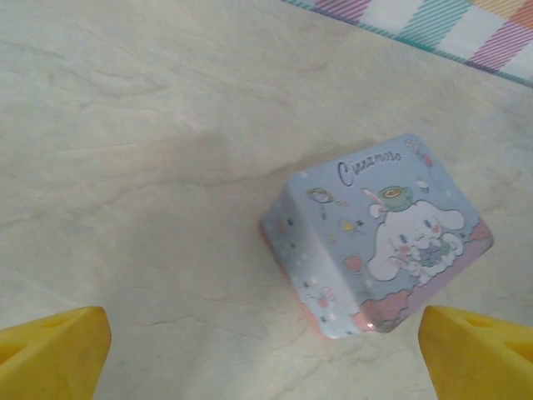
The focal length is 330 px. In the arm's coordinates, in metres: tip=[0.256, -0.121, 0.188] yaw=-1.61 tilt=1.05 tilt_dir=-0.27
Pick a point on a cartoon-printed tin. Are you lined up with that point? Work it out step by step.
Cartoon-printed tin: at (369, 231)
Going straight down, the gripper lands at: (175, 370)
Offset right in the image ≈ 0.122 m
Offset up in the image ≈ 0.092 m
Image right, in the arm's axes = (cos(yaw), sin(yaw)) = (cos(-1.61), sin(-1.61)) = (-0.039, -0.999)
Image up, in the arm's axes = (-sin(yaw), cos(yaw)) = (0.999, -0.039)
Move = offset right × image right + offset up × image up = 0.122 × (-0.039, -0.999) + 0.092 × (0.999, -0.039) = (0.087, -0.125) m
Target = tip + move = (0.256, -0.121) + (0.087, -0.125) = (0.343, -0.246) m
Distance to move = √(0.087² + (-0.125)²) = 0.152 m
Lined up (within 0.02 m)? 0.152 ≥ 0.02, so no
